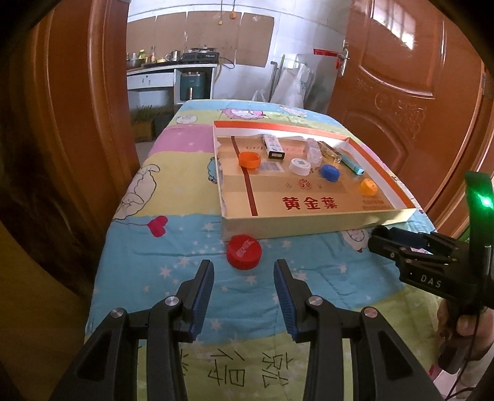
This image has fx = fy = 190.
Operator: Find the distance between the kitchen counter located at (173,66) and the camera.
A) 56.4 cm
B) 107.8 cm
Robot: B
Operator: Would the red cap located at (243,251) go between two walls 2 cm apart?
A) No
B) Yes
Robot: A
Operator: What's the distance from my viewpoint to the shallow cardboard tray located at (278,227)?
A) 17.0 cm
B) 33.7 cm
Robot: A
